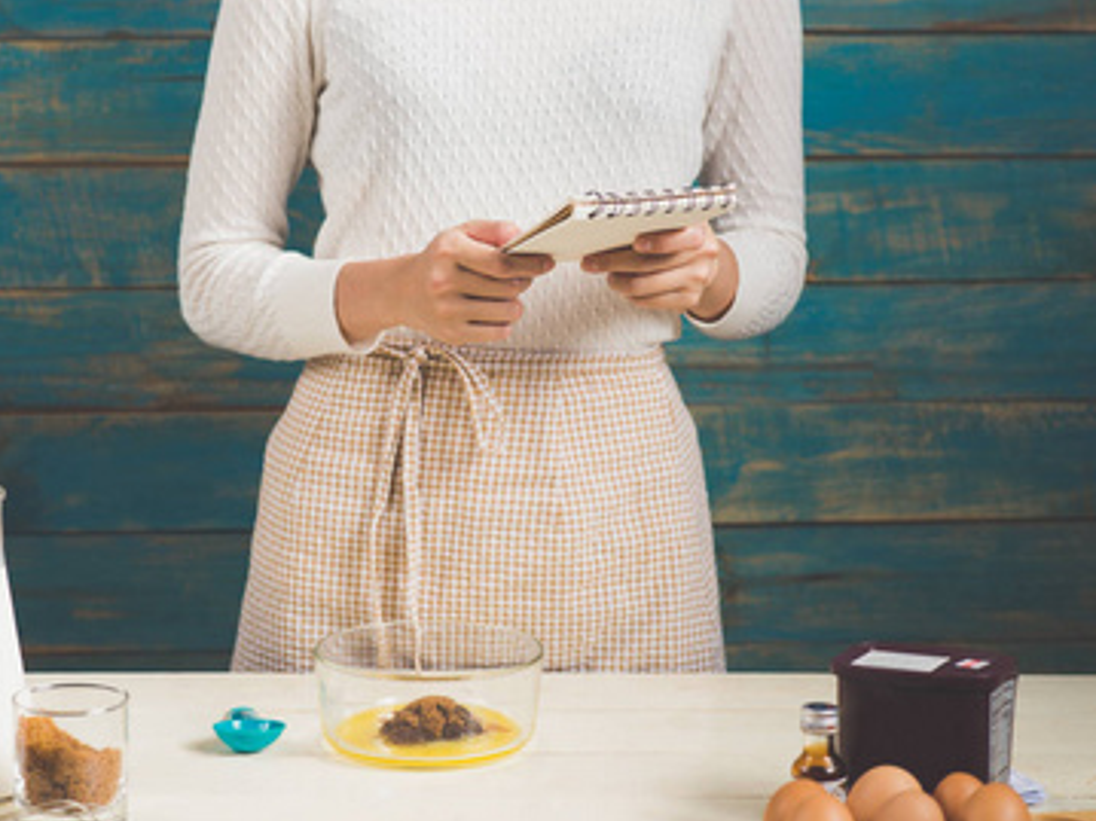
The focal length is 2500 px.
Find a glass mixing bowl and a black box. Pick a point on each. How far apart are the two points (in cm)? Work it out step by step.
Glass mixing bowl: pixel (425, 672), depth: about 168.4 cm
Black box: pixel (926, 709), depth: about 154.9 cm
Gap across the image: about 30.9 cm
Depth gap = 168.4 - 154.9 = 13.5 cm
Straight-line distance = sqrt(gap across the image^2 + depth gap^2) = sqrt(30.9^2 + 13.5^2) = 33.7 cm
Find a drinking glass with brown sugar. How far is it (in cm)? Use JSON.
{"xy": [71, 755], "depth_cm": 153.7}
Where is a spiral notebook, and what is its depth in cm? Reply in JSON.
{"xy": [618, 221], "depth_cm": 169.0}
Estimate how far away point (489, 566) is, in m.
1.99
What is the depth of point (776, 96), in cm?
212.5
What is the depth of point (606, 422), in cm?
202.8
